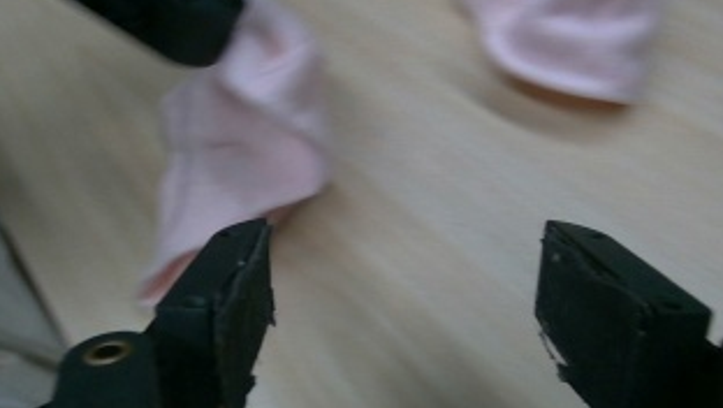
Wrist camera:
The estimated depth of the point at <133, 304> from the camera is 164 mm.
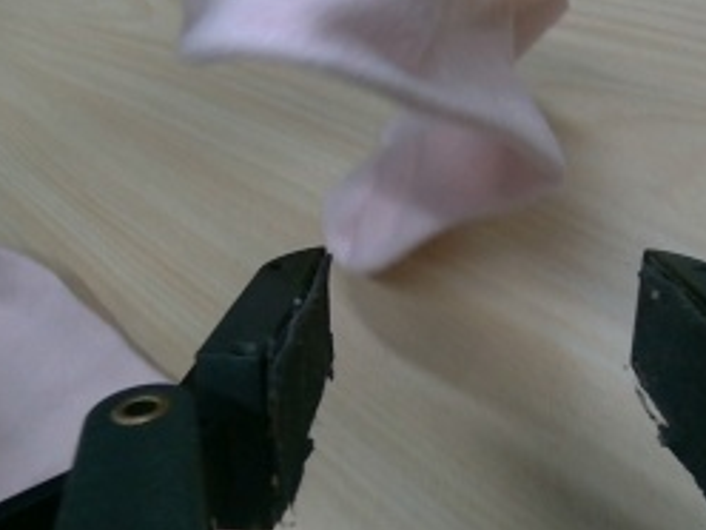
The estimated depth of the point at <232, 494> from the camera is 77 mm.
